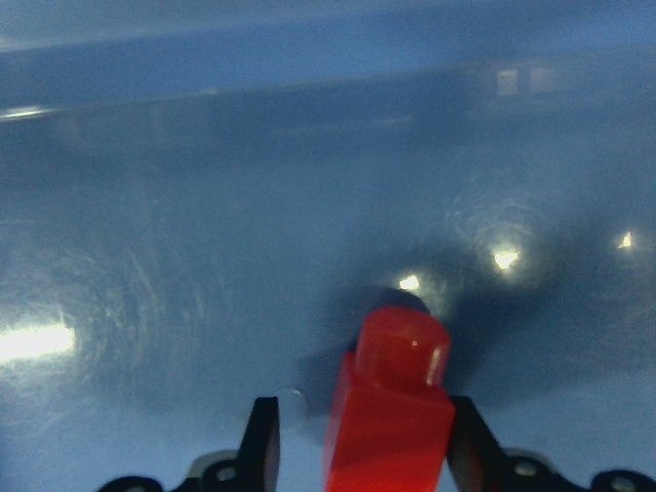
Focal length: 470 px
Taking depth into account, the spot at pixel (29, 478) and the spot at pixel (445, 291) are 16.2 centimetres apart.
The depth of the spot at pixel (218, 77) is 14.6 centimetres.
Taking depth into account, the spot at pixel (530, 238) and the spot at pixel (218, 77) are 11.3 centimetres apart.
